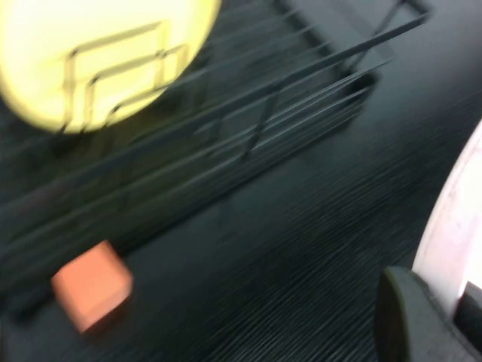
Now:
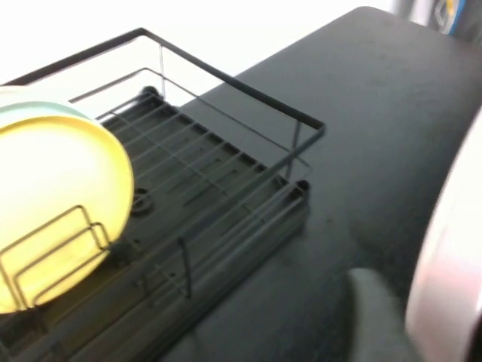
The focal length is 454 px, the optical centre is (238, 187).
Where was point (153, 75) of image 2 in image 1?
out of view
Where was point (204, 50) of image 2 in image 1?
out of view
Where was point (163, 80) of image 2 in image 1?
out of view
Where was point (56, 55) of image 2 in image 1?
out of view
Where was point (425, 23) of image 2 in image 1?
out of view
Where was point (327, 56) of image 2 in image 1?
out of view
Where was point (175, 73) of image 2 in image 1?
out of view
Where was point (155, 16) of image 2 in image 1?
out of view
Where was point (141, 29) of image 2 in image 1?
out of view
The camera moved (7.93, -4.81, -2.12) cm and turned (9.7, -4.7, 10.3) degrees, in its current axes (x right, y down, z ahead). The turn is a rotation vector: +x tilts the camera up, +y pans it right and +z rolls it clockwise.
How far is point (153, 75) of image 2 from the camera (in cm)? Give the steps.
In image 1: out of view, so can't triangulate
Depth by eye: about 66.8 cm
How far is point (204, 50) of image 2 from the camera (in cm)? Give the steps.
In image 1: out of view, so can't triangulate
Depth by eye: about 75.0 cm
